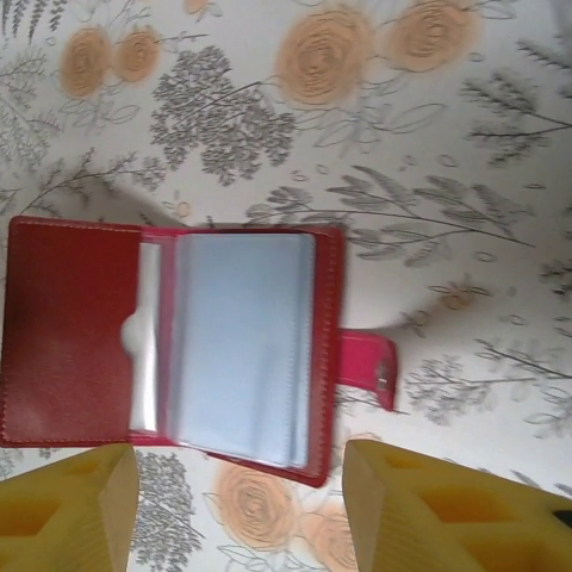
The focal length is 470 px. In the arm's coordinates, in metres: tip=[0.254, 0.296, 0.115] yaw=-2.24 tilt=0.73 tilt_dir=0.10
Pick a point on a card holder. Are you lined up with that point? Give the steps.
Card holder: pixel (166, 347)
Spot straight below the gripper: (377, 390)
Offset right in the picture ≈ -0.099 m
Offset up in the picture ≈ 0.015 m
Picture right, in the arm's axes = (cos(yaw), sin(yaw)) = (cos(-2.24), sin(-2.24)) = (-0.620, -0.784)
Picture up, in the arm's axes = (-sin(yaw), cos(yaw)) = (0.784, -0.620)
Move = offset right × picture right + offset up × picture up = -0.099 × (-0.620, -0.784) + 0.015 × (0.784, -0.620) = (0.073, 0.068) m
Target = tip + move = (0.254, 0.296) + (0.073, 0.068) = (0.327, 0.364) m
Distance to move = √(0.073² + 0.068²) = 0.100 m
Lined up (within 0.02 m)? 0.100 ≥ 0.02, so no
